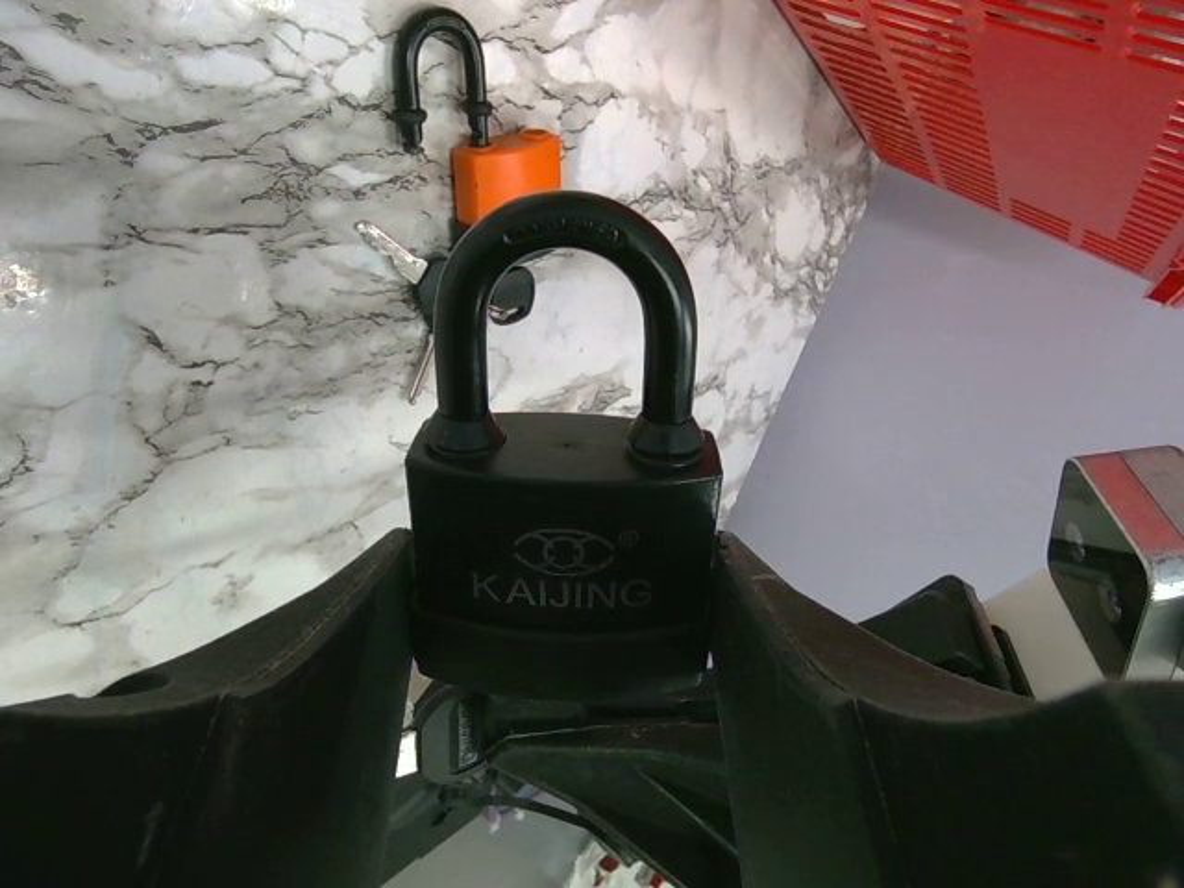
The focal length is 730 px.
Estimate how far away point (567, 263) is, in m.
0.336
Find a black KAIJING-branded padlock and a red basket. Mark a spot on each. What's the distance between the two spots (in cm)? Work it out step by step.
Black KAIJING-branded padlock: at (565, 526), depth ≈ 11.7 cm
Red basket: at (1038, 110), depth ≈ 31.4 cm
Gap in the image plane ≈ 25.6 cm
Depth gap = 31.4 - 11.7 = 19.7 cm
Total distance = √(gap in the image plane² + depth gap²) = √(25.6² + 19.7²) = 32.3 cm
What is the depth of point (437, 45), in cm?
22.8
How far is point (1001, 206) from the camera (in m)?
0.508
